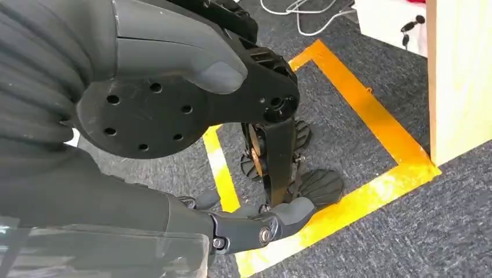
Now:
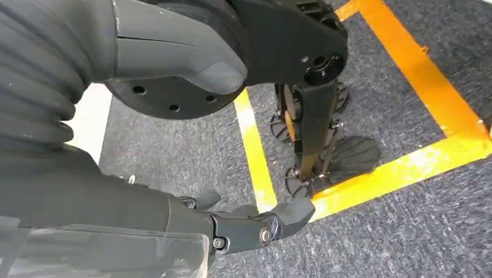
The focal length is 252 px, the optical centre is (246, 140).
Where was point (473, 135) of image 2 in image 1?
[419, 161]
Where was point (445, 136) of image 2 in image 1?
[397, 164]
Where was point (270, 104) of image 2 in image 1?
[239, 144]
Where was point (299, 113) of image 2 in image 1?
[263, 149]
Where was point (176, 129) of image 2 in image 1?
[146, 174]
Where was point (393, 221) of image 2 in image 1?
[363, 248]
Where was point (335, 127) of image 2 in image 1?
[298, 161]
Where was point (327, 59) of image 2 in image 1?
[282, 100]
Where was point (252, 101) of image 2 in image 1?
[222, 142]
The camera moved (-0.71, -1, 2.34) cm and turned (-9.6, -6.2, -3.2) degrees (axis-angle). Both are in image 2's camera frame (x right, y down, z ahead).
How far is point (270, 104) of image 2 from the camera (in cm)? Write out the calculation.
Match in image 1: (239, 144)
Lens distortion: small
Without the rotation = (239, 144) rotated by (9.6, 6.2, 3.2) degrees = (267, 102)
Shift in x = 267 − 270 = -3 px, too small to triangulate
Estimated depth ≈ 89.3 cm
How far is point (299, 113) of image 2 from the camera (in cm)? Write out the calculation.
Match in image 1: (263, 149)
Lens distortion: small
Without the rotation = (263, 149) rotated by (9.6, 6.2, 3.2) degrees = (292, 108)
Shift in x = 292 − 299 = -7 px, too small to triangulate
Estimated depth ≈ 39.4 cm
